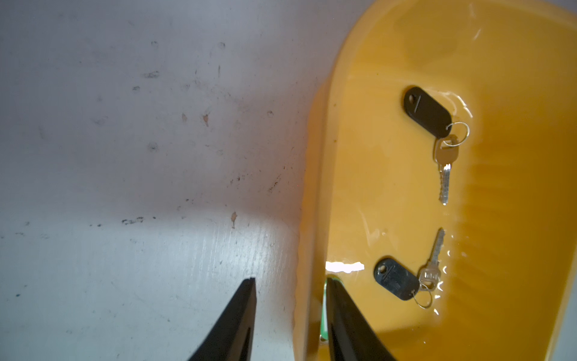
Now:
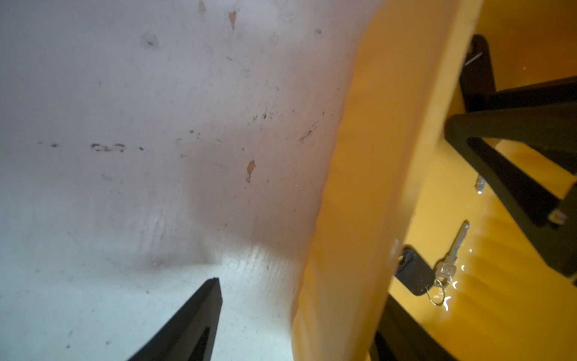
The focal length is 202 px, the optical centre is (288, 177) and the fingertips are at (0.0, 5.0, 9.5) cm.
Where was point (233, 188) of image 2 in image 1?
[222, 234]
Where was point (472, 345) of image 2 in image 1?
[464, 342]
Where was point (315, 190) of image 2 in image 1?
[288, 226]
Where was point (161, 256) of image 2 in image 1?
[176, 292]
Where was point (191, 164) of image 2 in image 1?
[190, 222]
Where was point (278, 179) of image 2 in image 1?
[256, 222]
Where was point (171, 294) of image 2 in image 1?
[186, 321]
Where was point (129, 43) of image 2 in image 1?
[139, 151]
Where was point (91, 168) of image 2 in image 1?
[122, 236]
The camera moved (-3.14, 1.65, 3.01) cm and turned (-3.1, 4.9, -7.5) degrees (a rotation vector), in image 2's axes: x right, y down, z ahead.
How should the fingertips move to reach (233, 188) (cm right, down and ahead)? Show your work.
Same point in image 1: (222, 234)
Lens distortion: small
With the camera's turn undone = (222, 234) rotated by (3.1, -4.9, 7.5) degrees = (197, 214)
Parallax in x = 197 − 233 = -36 px
Pixels from centre = 197 − 288 = -91 px
Depth = (focal length × move right − pixels from centre × move ahead) ÷ parallax = (202 × (-3.14) − (-91) × 3.01) ÷ (-36) = (-634.28 − (-273.91)) ÷ (-36) = -360.37 ÷ (-36) = 10.0 cm
Right of the camera = (x − centre x) × depth ÷ focal length = (233 − 288) × 10.0 ÷ 202 = -2.7 cm
Down from the camera = (y − centre y) × depth ÷ focal length = (188 − 177) × 10.0 ÷ 202 = 0.5 cm
Offset = (right, down, depth) − fingertips = (-2.7, 0.5, 10.0) − (0.0, 5.0, 9.5) = (-2.7, -4.5, 0.5) cm
Would the fingertips close on that exact spot? no
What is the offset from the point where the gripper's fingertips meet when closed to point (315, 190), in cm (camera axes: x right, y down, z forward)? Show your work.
Same point in image 1: (288, 226)
Lens distortion: small
With the camera's turn undone = (288, 226) rotated by (3.1, -4.9, 7.5) degrees = (265, 213)
Parallax in x = 265 − 315 = -50 px
Pixels from centre = 265 − 288 = -23 px
Depth = (focal length × move right − pixels from centre × move ahead) ÷ parallax = (202 × (-3.14) − (-23) × 3.01) ÷ (-50) = (-634.28 − (-69.23)) ÷ (-50) = -565.05 ÷ (-50) = 11.3 cm
Right of the camera = (x − centre x) × depth ÷ focal length = (315 − 288) × 11.3 ÷ 202 = 1.5 cm
Down from the camera = (y − centre y) × depth ÷ focal length = (190 − 177) × 11.3 ÷ 202 = 0.7 cm
Offset = (right, down, depth) − fingertips = (1.5, 0.7, 11.3) − (0.0, 5.0, 9.5) = (1.5, -4.3, 1.8) cm
Would the fingertips close on that exact spot? no
